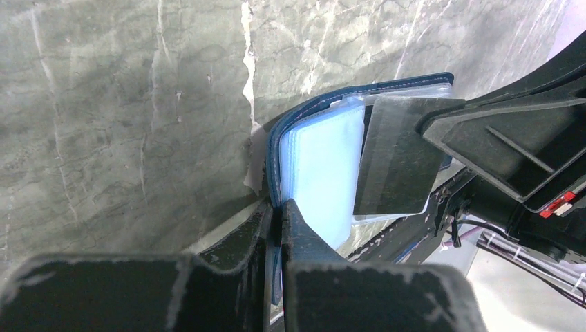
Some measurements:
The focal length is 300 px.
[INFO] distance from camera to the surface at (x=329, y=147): 15 centimetres
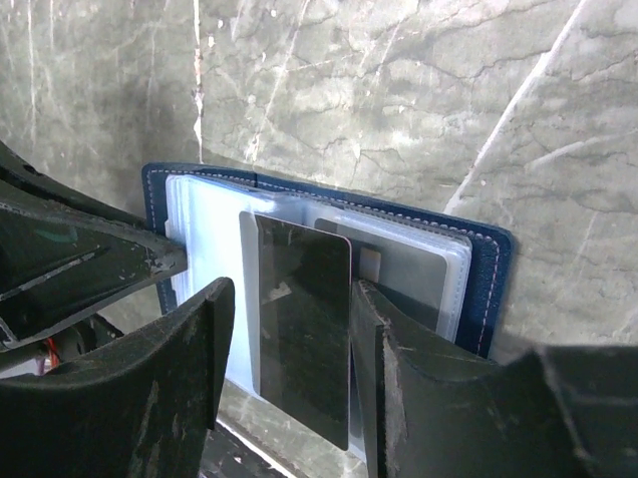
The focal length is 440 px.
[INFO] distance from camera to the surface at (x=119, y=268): 19 centimetres
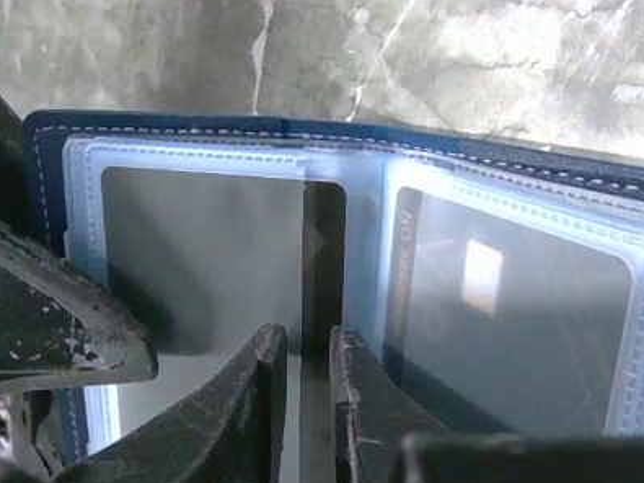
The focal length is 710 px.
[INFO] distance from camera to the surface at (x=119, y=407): 16 centimetres
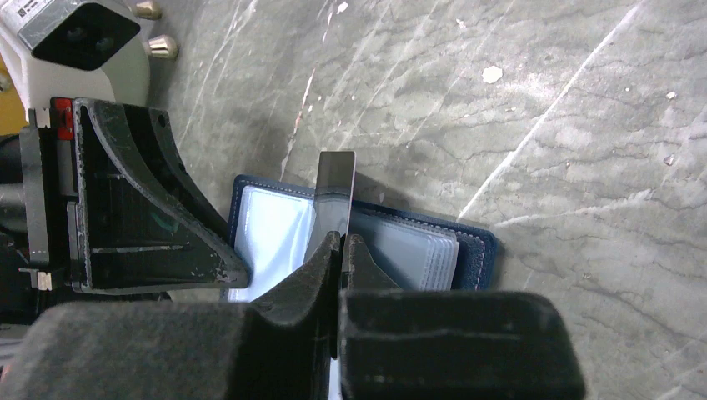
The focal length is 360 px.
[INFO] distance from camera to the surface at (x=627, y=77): 11 centimetres
